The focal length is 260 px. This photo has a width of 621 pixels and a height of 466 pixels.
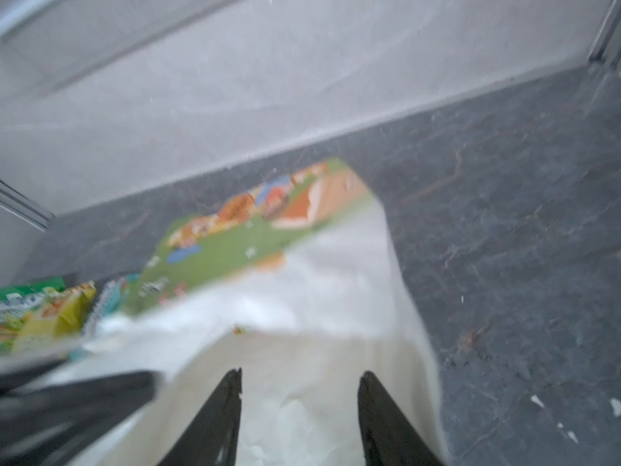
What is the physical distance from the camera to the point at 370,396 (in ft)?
0.272

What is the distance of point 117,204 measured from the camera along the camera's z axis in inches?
22.47

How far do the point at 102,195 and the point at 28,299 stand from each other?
10.72 inches

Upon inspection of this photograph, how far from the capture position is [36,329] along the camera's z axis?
0.359 meters

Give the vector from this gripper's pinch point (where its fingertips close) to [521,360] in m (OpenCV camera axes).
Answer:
(0.184, 0.051, 0.135)

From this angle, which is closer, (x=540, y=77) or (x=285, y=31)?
(x=285, y=31)

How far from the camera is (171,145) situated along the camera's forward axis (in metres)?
0.514

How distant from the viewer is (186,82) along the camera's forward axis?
0.424 m

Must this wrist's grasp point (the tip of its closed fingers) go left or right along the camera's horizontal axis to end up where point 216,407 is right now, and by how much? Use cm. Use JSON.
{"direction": "left", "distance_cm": 2.1}

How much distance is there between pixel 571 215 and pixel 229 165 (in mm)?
506

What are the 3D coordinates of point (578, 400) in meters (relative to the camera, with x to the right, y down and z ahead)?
(0.203, 0.119, 0.207)

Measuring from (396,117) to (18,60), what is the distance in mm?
612

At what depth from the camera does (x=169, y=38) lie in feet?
1.237

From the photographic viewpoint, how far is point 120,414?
0.103 m

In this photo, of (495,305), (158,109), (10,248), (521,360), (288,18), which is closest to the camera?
(521,360)

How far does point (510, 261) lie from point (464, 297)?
6.0 cm

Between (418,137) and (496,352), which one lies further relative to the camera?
(418,137)

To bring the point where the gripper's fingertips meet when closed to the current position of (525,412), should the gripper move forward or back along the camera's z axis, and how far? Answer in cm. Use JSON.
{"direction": "forward", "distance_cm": 11.7}

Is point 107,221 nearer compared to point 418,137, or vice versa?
point 418,137

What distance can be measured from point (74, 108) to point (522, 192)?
705mm

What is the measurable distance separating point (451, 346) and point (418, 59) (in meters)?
0.385

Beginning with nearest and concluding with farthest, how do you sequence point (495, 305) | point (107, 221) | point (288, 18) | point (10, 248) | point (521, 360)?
1. point (521, 360)
2. point (495, 305)
3. point (288, 18)
4. point (107, 221)
5. point (10, 248)

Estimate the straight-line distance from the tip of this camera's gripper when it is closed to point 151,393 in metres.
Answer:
0.066

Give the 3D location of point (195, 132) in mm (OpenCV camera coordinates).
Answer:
(-223, -182, 493)

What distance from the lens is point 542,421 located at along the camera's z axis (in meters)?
0.206

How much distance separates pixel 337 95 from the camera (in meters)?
0.446

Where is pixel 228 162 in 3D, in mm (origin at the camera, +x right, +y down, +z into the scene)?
(-168, -134, 524)
